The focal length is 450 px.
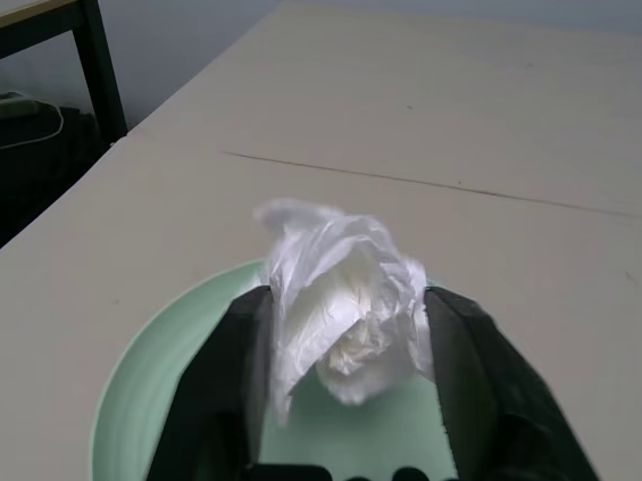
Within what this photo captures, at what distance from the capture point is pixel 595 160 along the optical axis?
43.6 cm

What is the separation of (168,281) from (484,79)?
49.8 centimetres

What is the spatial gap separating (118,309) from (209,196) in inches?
5.14

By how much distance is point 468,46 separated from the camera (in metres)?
0.70

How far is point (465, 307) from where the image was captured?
10.2cm

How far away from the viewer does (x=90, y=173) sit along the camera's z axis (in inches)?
15.09

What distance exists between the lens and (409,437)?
202 millimetres

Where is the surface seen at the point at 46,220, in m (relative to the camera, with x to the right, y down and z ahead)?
(-0.210, -0.016, 0.331)

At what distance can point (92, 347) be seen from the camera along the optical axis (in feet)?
0.80

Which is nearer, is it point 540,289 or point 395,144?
point 540,289

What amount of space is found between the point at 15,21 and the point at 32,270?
27.62 inches

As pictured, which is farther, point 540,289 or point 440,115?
point 440,115

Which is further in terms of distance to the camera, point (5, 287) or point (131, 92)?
point (131, 92)

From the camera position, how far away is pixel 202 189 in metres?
0.37

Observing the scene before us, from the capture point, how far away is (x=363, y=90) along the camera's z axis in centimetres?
54.8

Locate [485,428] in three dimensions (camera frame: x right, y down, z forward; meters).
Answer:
(0.030, 0.034, 0.079)

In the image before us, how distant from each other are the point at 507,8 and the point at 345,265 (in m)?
1.32
